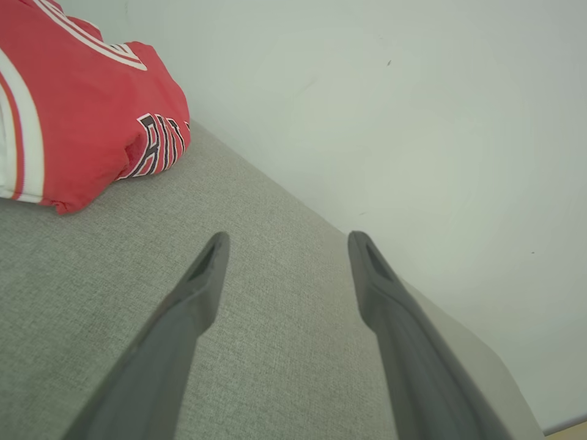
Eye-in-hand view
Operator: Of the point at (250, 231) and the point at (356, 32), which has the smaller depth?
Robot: point at (250, 231)
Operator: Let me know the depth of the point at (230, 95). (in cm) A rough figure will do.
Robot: 55
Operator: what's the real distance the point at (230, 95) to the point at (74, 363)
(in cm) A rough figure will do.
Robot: 51
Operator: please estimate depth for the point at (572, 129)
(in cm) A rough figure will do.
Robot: 57
